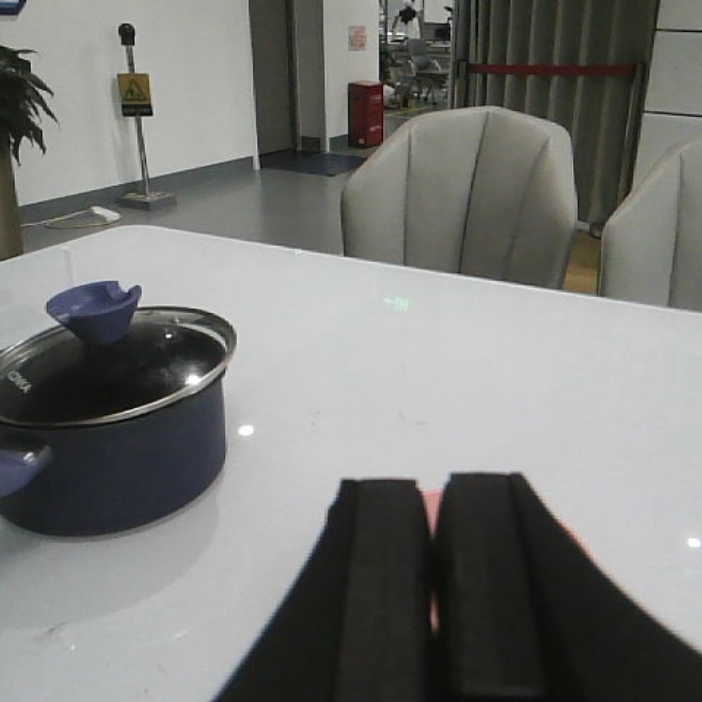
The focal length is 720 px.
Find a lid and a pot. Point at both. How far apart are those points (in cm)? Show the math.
Lid: pixel (57, 379), depth ≈ 46.8 cm
Pot: pixel (95, 416), depth ≈ 44.0 cm
Difference in the image plane ≈ 4.2 cm
Depth difference = 46.8 − 44.0 = 2.8 cm
Straight-line distance = √(difference in the image plane² + depth difference²) = √(4.2² + 2.8²) = 5.0 cm
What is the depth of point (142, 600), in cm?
42.7
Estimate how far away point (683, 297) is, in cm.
129.4
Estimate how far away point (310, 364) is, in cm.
71.8
